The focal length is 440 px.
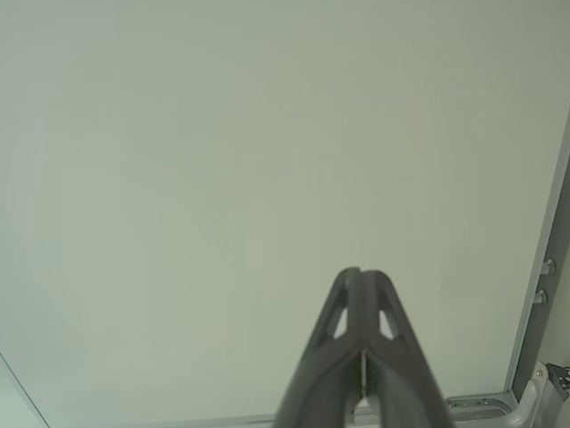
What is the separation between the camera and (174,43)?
0.703m

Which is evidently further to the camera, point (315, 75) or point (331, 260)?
point (331, 260)

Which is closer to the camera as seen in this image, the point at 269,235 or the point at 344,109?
the point at 344,109

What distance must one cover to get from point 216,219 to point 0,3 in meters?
0.444

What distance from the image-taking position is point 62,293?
0.934m

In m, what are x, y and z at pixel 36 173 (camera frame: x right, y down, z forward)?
(-0.421, -0.067, 0.813)

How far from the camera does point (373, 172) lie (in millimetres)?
773

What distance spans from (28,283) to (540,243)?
3.361 feet

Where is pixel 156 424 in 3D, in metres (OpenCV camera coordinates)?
(-0.324, 0.533, 1.121)

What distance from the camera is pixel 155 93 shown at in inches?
29.15

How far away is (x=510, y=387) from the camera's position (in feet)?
3.325

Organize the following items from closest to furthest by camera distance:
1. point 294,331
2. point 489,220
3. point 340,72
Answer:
point 340,72, point 489,220, point 294,331

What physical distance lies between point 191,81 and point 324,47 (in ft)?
0.705

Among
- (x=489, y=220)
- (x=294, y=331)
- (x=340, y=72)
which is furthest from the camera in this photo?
(x=294, y=331)

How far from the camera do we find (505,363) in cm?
97.5

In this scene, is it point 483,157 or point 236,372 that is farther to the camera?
point 236,372

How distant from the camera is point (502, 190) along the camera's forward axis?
77.1cm

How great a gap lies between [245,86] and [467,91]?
359 mm

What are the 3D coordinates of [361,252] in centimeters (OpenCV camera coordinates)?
(15.2, 7.7, 85.2)

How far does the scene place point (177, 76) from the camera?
72.6 centimetres

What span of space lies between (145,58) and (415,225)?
1.756ft

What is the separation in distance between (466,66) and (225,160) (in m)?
0.427

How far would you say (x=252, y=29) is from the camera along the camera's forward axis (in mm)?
685
